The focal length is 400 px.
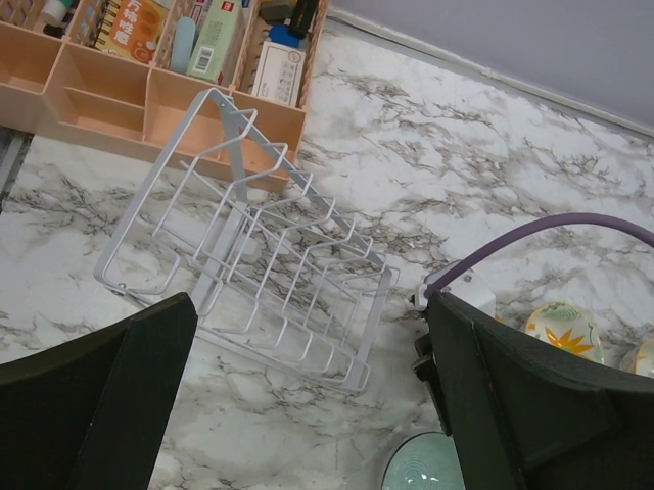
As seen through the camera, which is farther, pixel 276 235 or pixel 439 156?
pixel 439 156

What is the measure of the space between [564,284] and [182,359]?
1.951 feet

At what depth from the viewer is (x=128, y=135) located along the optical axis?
44.9 cm

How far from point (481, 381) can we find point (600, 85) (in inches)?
29.93

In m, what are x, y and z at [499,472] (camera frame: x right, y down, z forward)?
(0.037, 0.049, 0.087)

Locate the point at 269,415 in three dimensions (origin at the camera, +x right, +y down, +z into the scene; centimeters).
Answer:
(-6.6, 17.7, 42.7)

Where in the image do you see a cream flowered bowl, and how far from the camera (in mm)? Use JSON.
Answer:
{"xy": [562, 333], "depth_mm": 532}

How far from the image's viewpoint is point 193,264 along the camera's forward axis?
0.44 metres

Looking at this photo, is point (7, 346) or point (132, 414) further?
point (7, 346)

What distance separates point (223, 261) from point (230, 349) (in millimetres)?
97

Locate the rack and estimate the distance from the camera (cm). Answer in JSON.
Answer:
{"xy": [255, 265], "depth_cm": 46.5}

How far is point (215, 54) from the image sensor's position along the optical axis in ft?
1.43

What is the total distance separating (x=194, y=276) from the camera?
44.2cm

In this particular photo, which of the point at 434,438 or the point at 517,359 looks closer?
the point at 517,359

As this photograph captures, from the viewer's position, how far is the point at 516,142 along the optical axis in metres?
0.63

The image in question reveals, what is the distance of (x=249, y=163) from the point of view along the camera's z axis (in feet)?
1.62

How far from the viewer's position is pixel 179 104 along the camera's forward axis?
1.472ft

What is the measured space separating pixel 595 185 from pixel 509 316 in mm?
299

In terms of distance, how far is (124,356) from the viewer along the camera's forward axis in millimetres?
100
